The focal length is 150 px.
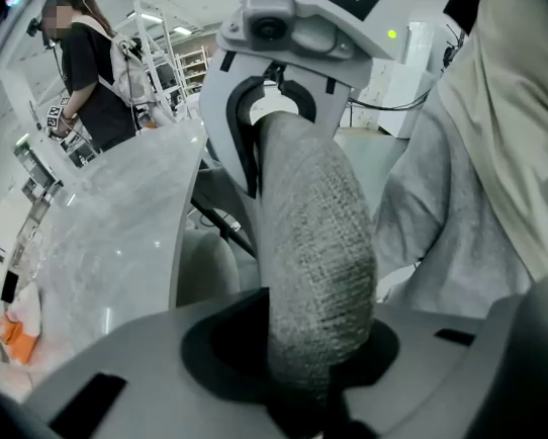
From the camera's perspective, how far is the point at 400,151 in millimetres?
1429

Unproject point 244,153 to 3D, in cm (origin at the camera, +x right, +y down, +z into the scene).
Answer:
(-2.4, -5.1, 11.2)

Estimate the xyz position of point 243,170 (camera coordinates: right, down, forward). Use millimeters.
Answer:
(-25, -38, 116)

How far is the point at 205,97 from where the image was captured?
88 mm

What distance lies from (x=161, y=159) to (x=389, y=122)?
2720 mm

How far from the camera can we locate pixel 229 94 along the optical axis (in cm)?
8.7

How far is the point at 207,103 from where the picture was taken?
0.298 ft

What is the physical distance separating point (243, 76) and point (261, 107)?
4.012 meters

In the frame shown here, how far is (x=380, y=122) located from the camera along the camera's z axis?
1.816m

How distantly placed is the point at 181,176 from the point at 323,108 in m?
0.176

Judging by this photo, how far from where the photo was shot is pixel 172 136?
0.855 ft

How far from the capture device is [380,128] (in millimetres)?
1875

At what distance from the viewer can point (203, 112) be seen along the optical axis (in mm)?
95

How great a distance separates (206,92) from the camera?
8.6 cm

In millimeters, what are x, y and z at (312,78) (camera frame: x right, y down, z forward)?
(25, -101, 82)
